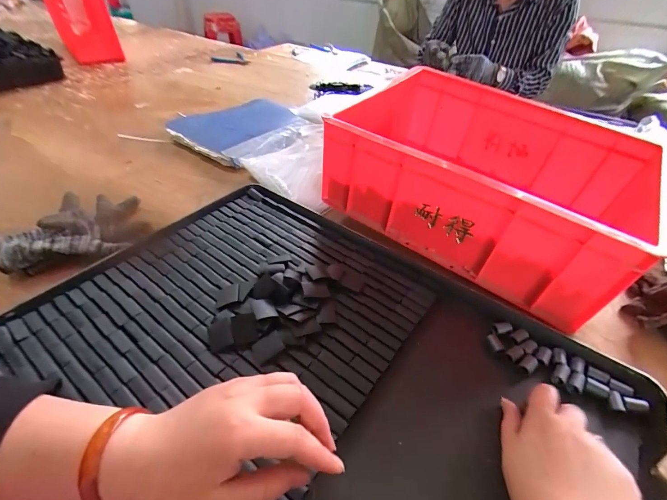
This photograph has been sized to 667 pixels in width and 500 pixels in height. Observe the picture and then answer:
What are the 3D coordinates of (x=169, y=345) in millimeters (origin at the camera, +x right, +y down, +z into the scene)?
(-174, 101, 364)

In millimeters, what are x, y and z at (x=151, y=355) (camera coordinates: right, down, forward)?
(-188, 109, 354)

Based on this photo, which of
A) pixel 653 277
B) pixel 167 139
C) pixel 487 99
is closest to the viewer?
pixel 653 277

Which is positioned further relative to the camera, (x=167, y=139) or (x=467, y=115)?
(x=167, y=139)

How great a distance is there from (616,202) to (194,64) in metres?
1.286

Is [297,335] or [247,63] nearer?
[297,335]

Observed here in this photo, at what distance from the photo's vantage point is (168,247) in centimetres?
47.5

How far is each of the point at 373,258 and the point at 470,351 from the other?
165 mm

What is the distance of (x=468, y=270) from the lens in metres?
0.460

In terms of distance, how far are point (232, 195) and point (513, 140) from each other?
0.487 meters

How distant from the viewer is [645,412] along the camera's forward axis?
1.109 feet

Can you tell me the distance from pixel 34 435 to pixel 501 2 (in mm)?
1572

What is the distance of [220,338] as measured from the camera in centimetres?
37.0

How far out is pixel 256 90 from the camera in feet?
3.558

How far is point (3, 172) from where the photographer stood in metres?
0.638

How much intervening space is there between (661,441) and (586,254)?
17.8 centimetres

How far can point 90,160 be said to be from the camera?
669 mm

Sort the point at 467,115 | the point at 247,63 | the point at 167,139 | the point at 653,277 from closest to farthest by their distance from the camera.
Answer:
the point at 653,277 < the point at 467,115 < the point at 167,139 < the point at 247,63

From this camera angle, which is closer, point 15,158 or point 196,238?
point 196,238

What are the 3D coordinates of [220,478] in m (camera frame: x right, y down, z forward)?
(-0.068, 0.136, 0.207)

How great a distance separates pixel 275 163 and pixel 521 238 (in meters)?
0.423

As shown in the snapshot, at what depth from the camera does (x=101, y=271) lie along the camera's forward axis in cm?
43.3

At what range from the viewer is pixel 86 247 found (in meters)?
0.459
